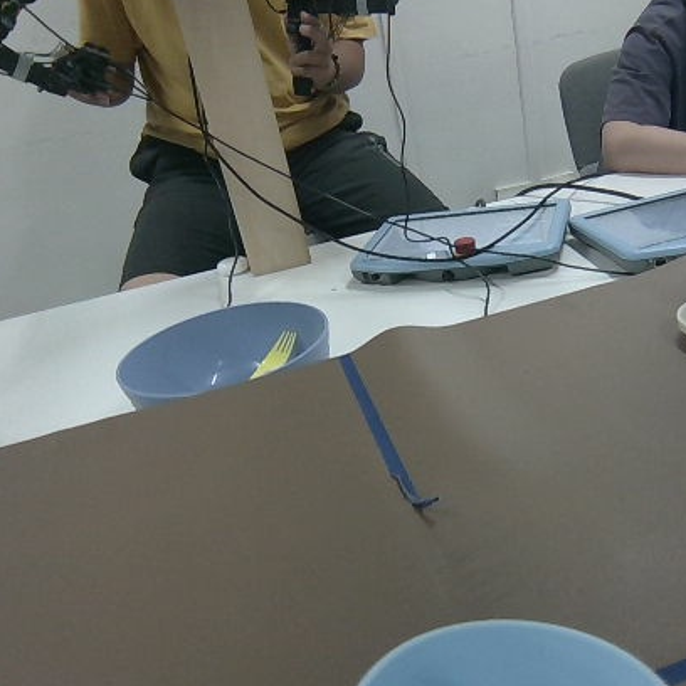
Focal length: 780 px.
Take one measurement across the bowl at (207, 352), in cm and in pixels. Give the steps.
Physical size ≈ 19.7 cm
Edge pixels: (118, 378), (327, 318)
Size in pixels = sqrt((327 - 118)^2 + (378 - 318)^2) = 217 px
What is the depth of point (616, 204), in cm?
118.7
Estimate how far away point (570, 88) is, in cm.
183.3
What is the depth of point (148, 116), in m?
1.511
